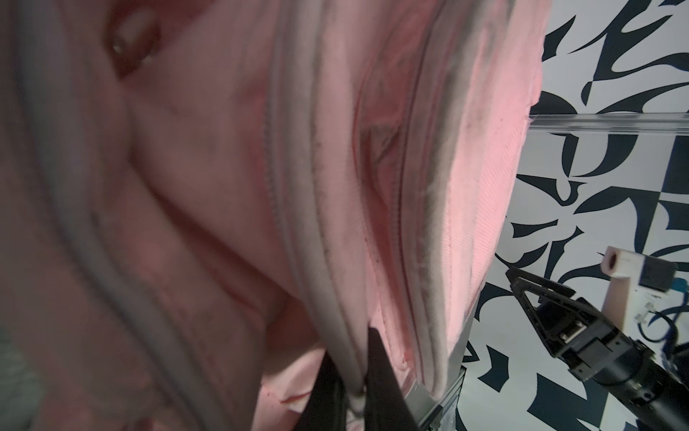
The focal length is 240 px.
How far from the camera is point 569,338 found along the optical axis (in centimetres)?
26.4

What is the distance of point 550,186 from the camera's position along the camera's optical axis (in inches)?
27.09

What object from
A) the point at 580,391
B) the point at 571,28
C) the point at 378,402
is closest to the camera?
the point at 378,402

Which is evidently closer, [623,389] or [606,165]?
[623,389]

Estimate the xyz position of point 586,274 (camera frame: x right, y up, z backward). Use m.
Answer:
(0.597, -0.160, -0.614)

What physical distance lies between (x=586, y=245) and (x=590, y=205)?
0.10 m

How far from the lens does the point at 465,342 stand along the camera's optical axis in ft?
2.29

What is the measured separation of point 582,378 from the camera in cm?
26.3

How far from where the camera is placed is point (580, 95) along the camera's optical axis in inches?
23.25

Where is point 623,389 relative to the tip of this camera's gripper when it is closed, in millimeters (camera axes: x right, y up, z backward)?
(303, -139, -174)

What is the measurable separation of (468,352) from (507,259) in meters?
0.30

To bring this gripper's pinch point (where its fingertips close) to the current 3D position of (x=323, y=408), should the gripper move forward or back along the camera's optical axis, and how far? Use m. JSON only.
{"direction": "back", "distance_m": 0.035}

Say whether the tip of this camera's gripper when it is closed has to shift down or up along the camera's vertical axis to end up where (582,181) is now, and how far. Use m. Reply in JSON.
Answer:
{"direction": "up", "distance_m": 0.115}

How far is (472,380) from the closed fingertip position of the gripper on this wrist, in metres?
0.86

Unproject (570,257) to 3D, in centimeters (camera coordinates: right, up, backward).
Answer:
(57.7, -12.5, -63.9)

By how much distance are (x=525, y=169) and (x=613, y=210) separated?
0.21m

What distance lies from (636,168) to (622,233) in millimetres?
154

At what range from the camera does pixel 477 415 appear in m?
0.71

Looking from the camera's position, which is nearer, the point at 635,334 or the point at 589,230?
the point at 635,334

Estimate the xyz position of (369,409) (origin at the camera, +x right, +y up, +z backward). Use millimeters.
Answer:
(4, -48, -61)

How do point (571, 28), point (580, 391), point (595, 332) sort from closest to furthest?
point (595, 332)
point (571, 28)
point (580, 391)

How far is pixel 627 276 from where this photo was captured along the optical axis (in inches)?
10.23

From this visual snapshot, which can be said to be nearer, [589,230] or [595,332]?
[595,332]

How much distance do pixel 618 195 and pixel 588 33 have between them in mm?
394

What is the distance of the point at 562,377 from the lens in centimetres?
61.0

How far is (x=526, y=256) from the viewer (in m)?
0.69

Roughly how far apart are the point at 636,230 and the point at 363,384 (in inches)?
33.17
